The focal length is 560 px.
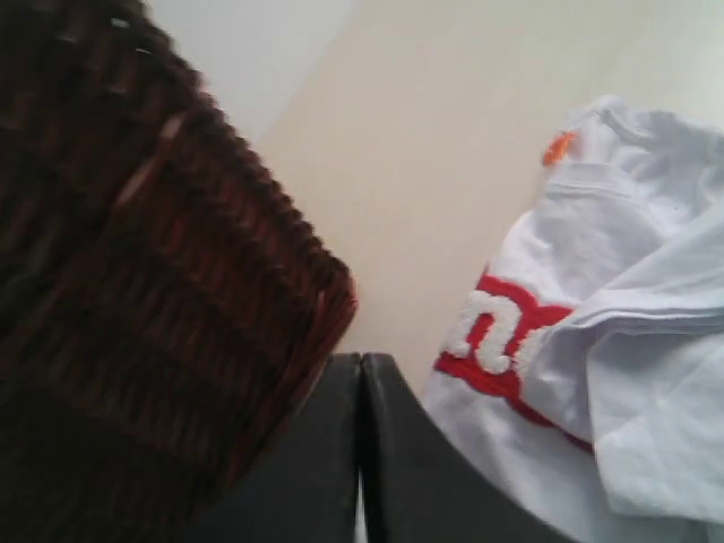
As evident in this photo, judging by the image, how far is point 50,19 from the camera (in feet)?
0.711

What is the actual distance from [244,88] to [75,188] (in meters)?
0.425

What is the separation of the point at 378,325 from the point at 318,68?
1.299 ft

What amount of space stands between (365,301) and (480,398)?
14.0cm

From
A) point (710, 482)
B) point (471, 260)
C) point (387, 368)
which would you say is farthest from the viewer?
point (471, 260)

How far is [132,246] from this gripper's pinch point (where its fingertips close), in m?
0.189

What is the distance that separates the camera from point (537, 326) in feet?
1.043

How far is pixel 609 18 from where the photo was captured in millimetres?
513

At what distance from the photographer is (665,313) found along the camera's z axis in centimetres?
29.8

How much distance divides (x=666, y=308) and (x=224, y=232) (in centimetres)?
24.5

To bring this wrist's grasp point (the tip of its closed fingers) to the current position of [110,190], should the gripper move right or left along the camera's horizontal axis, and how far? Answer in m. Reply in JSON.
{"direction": "left", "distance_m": 0.114}

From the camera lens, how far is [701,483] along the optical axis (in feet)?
0.825

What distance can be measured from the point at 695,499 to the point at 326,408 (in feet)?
0.776

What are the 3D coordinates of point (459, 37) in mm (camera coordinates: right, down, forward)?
(107, -222, 598)

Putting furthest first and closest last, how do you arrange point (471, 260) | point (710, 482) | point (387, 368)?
point (471, 260) → point (710, 482) → point (387, 368)

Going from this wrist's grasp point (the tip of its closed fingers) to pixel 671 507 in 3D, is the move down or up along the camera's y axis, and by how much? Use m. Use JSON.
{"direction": "down", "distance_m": 0.084}

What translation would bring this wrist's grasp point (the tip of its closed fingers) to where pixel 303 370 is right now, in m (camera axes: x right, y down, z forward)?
(-0.042, 0.058, 0.283)

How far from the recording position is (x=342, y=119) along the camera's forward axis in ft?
1.965

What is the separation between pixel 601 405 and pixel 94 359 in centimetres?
25.1

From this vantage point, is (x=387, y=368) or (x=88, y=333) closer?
(x=387, y=368)

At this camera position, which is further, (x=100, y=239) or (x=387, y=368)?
(x=100, y=239)

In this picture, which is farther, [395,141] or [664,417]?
[395,141]

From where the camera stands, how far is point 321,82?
663mm

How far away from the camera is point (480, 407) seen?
31.5 centimetres

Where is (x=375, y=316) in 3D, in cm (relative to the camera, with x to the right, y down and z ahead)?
(1.1, 5.3, 42.2)

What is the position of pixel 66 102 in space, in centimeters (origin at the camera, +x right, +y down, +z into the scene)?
(-11.9, -5.8, 22.9)

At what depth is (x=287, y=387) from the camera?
39.3 cm
